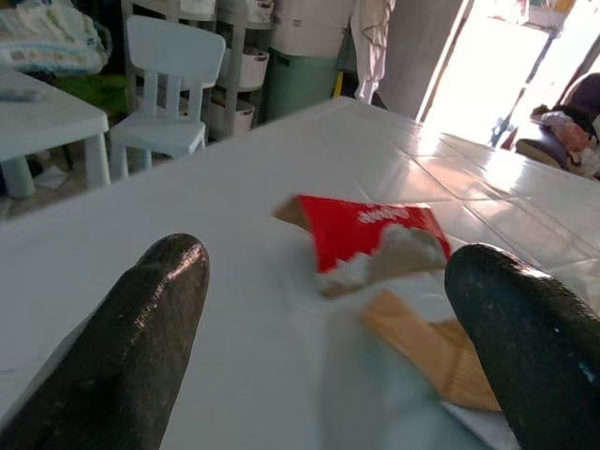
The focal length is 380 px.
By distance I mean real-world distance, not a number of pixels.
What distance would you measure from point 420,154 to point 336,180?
0.206 meters

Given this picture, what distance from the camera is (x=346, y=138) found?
1.705 ft

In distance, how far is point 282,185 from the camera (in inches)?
13.89

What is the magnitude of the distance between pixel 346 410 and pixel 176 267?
0.427ft

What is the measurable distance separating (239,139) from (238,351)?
11.04 inches

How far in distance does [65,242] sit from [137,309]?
7.50 inches

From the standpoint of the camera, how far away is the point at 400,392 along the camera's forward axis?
0.628 ft

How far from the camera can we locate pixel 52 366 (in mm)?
63

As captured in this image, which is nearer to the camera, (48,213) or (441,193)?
(48,213)

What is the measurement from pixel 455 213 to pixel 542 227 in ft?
0.366

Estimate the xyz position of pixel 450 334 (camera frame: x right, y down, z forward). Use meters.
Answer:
(0.085, 0.064, 0.222)

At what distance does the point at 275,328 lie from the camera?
0.682 feet

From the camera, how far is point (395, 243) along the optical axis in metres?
0.263

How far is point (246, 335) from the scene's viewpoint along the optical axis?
0.199 metres

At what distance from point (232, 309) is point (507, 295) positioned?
160 millimetres

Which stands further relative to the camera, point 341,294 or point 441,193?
point 441,193

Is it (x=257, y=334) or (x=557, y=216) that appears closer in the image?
(x=257, y=334)

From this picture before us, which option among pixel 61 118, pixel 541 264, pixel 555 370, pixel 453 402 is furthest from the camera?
pixel 61 118

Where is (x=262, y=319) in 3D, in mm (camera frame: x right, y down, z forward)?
(-22, 52, 211)

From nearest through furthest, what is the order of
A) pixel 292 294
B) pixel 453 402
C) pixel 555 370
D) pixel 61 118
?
pixel 555 370 < pixel 453 402 < pixel 292 294 < pixel 61 118

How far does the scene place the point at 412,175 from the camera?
18.07 inches

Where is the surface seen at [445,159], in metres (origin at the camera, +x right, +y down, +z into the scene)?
(0.204, -0.093, 0.548)

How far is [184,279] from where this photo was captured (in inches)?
3.36
